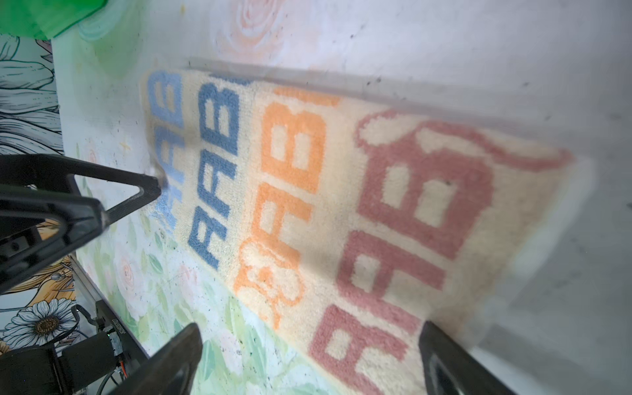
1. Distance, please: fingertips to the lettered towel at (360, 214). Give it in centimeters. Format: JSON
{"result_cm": 5.4}
